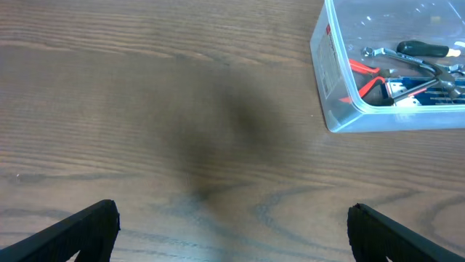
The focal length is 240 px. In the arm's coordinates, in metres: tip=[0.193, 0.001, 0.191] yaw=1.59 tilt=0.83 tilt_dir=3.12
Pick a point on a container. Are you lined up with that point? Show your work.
Container: at (359, 24)
Going straight down, the gripper lands at: (224, 220)
Gap right in the picture ≈ 0.223 m
Gap up in the picture ≈ 0.314 m
Picture right, in the arm's axes = (cos(yaw), sin(yaw)) = (cos(1.59), sin(1.59)) = (-0.019, 1.000)
Picture up, in the arm's axes = (-sin(yaw), cos(yaw)) = (-1.000, -0.019)
Move = gap right × picture right + gap up × picture up = 0.223 × (-0.019, 1.000) + 0.314 × (-1.000, -0.019) = (-0.318, 0.217) m
New position = tip + move = (0.193, 0.001) + (-0.318, 0.217) = (-0.125, 0.218) m
Distance to move = √((-0.318)² + 0.217²) = 0.385 m
Lined up (within 0.02 m)? 0.385 ≥ 0.02, so no
